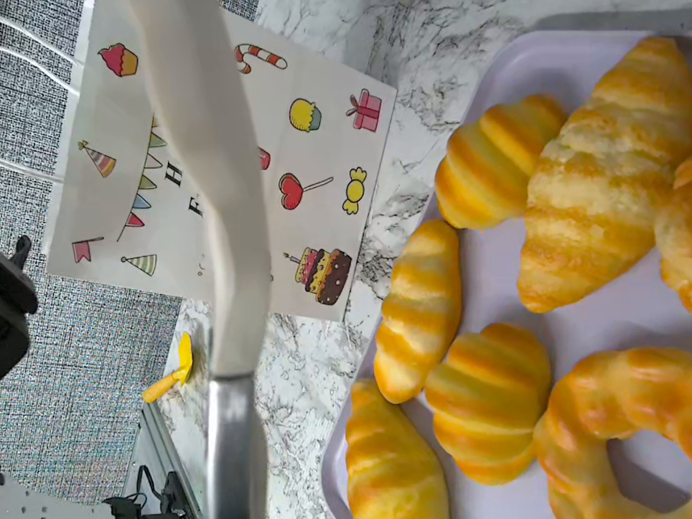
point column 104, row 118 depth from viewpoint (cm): 32
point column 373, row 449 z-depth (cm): 36
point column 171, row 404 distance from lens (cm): 78
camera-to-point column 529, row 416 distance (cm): 30
